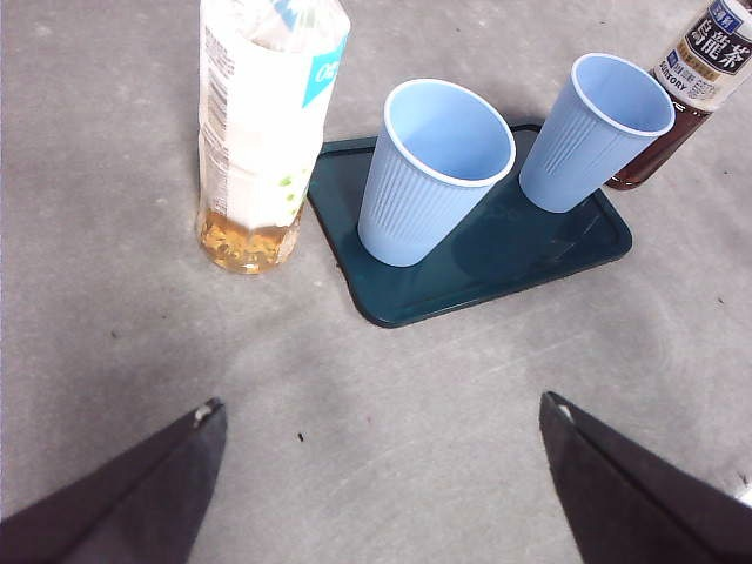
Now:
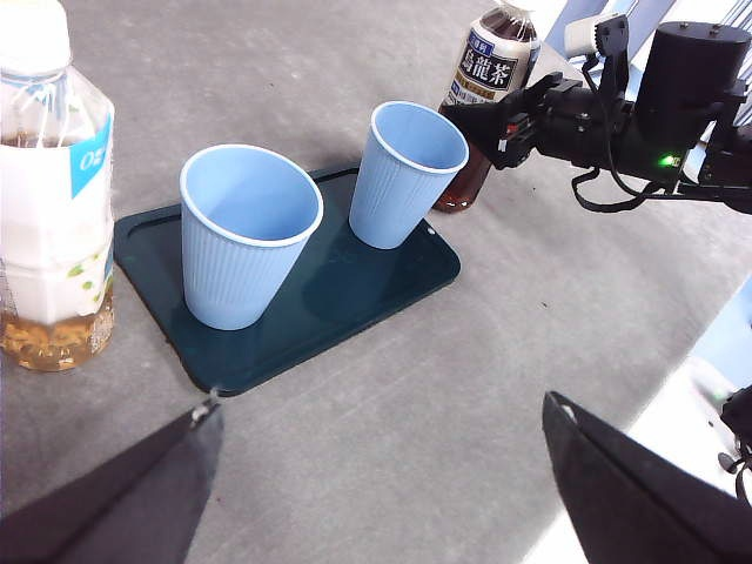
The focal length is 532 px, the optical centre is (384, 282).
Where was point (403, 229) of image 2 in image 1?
[579, 193]
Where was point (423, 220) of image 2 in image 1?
[599, 189]
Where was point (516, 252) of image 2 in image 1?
[696, 238]
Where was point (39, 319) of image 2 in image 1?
[243, 222]
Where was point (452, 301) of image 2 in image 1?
[618, 278]
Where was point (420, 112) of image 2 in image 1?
[626, 68]
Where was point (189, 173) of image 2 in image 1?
[394, 102]
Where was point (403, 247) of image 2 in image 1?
[572, 213]
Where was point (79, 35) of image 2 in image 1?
out of view
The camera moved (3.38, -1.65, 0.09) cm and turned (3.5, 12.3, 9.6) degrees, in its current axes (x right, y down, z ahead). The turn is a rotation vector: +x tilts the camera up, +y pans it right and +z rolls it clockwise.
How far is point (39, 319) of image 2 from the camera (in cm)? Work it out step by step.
Same point in image 1: (243, 222)
Lens distortion: small
Without the rotation = (243, 222) rotated by (-3.5, -12.3, -9.6) degrees = (106, 287)
Disparity in x = 106 - 39 = 67 px
Pixels from centre = 106 - 384 = -278 px
Depth = (focal length * move right - pixels from centre * move ahead) / disparity = (532 * 3.38 - (-278) * 0.09) / 67 = (1798.16 - (-25.02)) / 67 = 1823.18 / 67 = 27.2 cm
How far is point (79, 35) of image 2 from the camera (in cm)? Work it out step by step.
Same point in image 1: out of view, so can't triangulate
Depth by eye ≈ 51.2 cm
